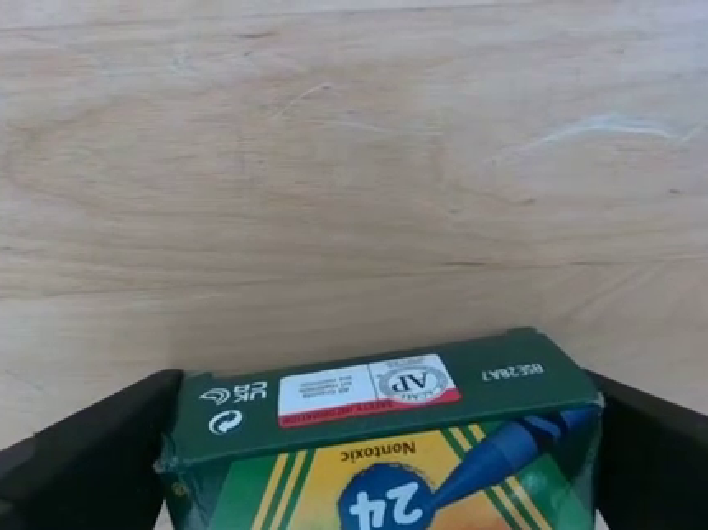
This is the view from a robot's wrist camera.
1. tool tip to the crayon box @ 379,478, distance please
about 3 cm
